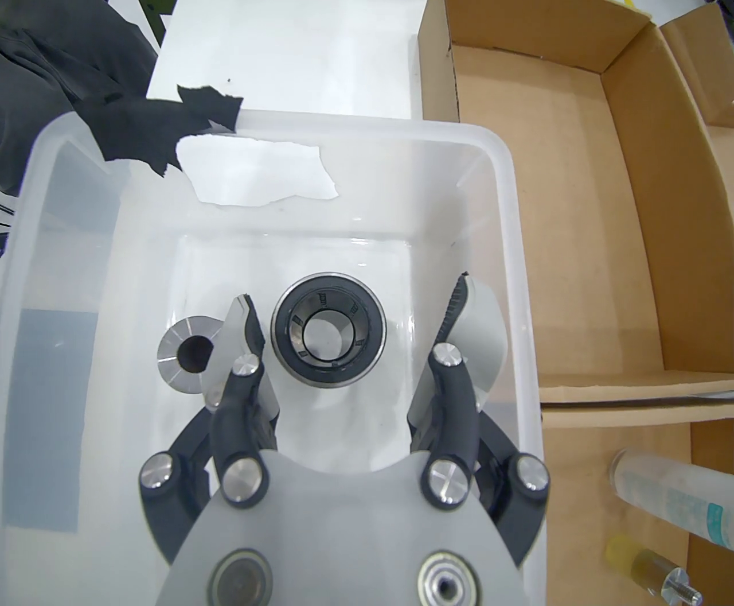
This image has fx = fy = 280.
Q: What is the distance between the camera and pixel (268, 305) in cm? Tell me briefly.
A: Looks like 19.2 cm.
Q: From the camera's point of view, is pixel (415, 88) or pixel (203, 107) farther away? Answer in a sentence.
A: Pixel (415, 88) sits farther back.
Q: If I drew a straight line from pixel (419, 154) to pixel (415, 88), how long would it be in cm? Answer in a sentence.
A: It's about 17.0 cm.
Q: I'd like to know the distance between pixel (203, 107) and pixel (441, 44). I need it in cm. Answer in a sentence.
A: My estimate is 17.6 cm.
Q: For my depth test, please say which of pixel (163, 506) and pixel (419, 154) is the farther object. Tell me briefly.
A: Looks like pixel (419, 154).
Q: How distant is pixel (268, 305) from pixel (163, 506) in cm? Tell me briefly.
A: Roughly 13.8 cm.
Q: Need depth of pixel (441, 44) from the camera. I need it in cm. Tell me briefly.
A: 18.2 cm.
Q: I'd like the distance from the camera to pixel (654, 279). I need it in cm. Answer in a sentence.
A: It's 21.6 cm away.
